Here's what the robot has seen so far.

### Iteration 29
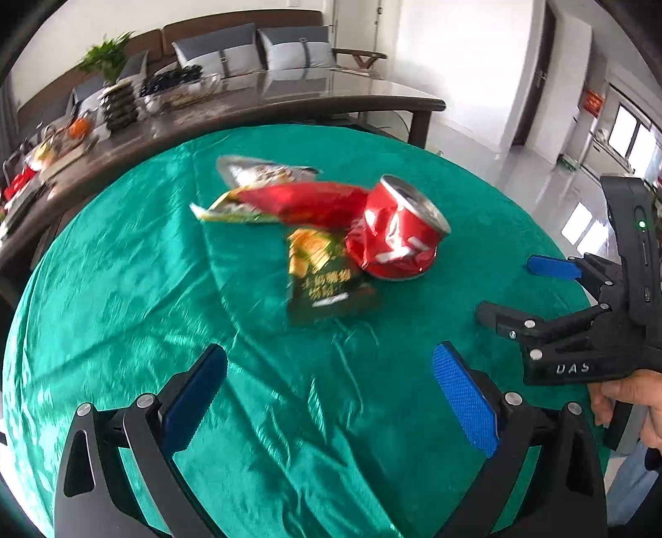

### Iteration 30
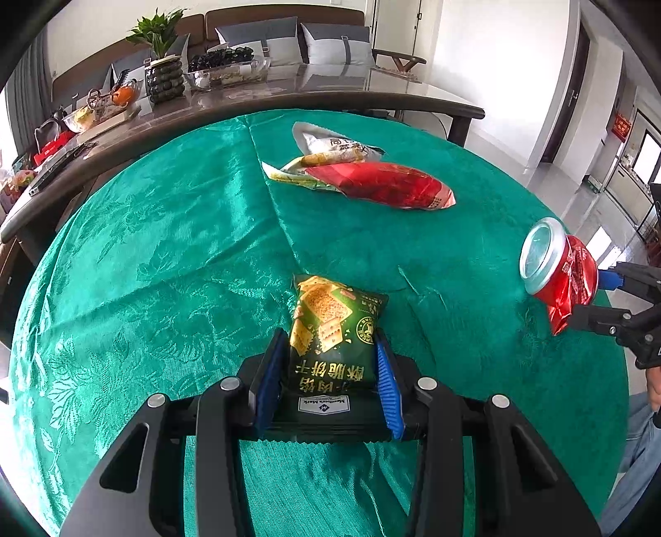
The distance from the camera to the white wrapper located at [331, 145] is 19.3 cm.
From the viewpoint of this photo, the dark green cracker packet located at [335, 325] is 11.1 cm away.
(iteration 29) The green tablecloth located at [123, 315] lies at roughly 14.0 cm from the camera.
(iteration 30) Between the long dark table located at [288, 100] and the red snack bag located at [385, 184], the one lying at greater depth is the long dark table.
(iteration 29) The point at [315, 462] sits 9.7 cm from the camera.
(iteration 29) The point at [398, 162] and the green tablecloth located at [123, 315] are 33.9 cm apart.
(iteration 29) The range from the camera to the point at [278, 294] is 16.2 cm.
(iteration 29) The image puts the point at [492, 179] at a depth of 137.7 cm.
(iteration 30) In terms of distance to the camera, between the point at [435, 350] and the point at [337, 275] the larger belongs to the point at [337, 275].
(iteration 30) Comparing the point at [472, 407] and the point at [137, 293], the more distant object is the point at [137, 293].
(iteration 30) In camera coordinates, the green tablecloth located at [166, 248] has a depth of 16.0 cm.
